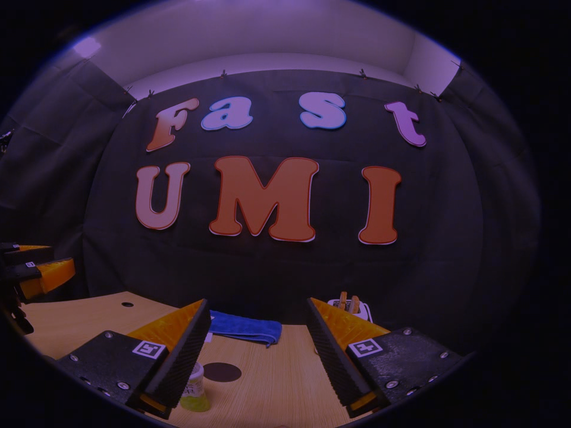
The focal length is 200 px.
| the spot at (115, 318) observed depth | 35.0 cm. |
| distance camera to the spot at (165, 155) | 67.8 cm. |
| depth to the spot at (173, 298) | 59.6 cm. |
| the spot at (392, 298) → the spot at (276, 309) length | 44.9 cm. |
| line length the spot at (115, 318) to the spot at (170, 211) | 52.3 cm. |
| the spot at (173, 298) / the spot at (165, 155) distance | 70.0 cm. |
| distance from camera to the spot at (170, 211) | 62.9 cm. |
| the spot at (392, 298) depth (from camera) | 57.9 cm. |
